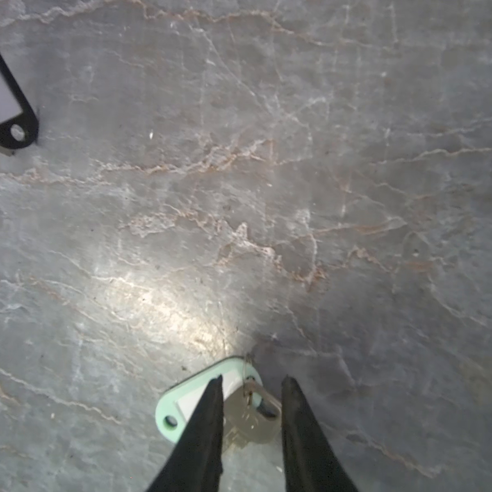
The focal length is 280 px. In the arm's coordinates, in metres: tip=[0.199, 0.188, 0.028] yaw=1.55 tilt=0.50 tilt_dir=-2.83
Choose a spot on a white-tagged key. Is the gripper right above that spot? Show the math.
White-tagged key: pixel (249, 423)
Where the gripper would land: (254, 375)
Error right in the picture ≈ -0.001 m
Error up in the picture ≈ -0.015 m
Picture right, in the arm's axes = (cos(yaw), sin(yaw)) = (cos(1.55), sin(1.55)) = (0.021, 1.000)
Picture up, in the arm's axes = (-sin(yaw), cos(yaw)) = (-1.000, 0.021)
Move = error right × picture right + error up × picture up = -0.001 × (0.021, 1.000) + (-0.015) × (-1.000, 0.021) = (0.015, -0.001) m
Target = tip + move = (0.199, 0.188) + (0.015, -0.001) = (0.214, 0.187) m
Length of the move = √(0.015² + (-0.001)²) = 0.015 m
Lined up (within 0.02 m)? 0.015 < 0.02, so yes
